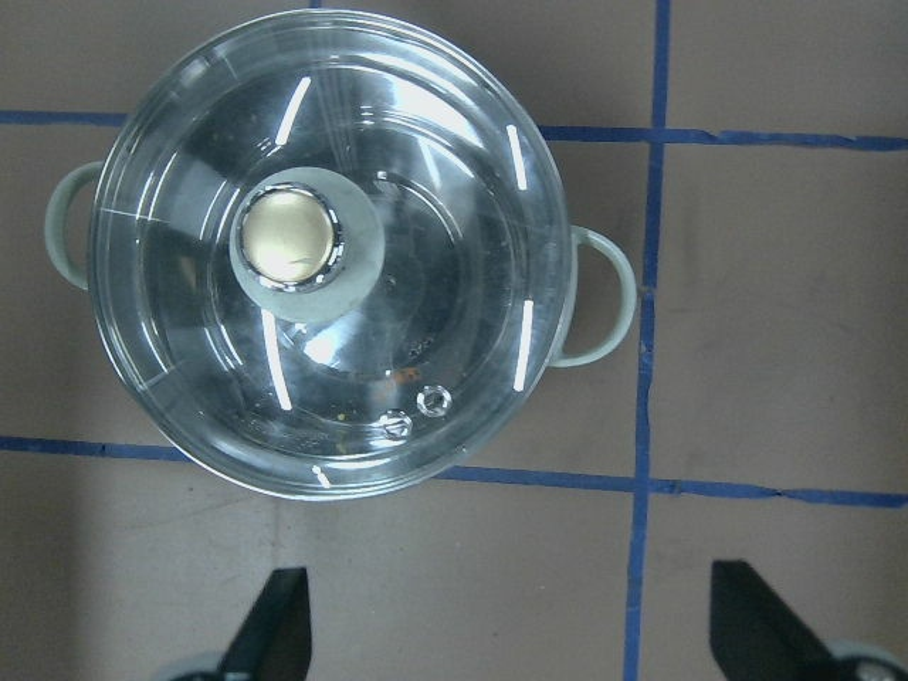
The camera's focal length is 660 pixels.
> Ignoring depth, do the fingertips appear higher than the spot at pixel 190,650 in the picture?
Yes.
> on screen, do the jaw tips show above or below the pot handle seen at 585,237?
Below.
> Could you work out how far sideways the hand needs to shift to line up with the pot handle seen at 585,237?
5.3 cm to the right.
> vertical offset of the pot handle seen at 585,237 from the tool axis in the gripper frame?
9.0 cm up.
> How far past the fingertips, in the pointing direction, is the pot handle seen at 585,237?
19.0 cm.
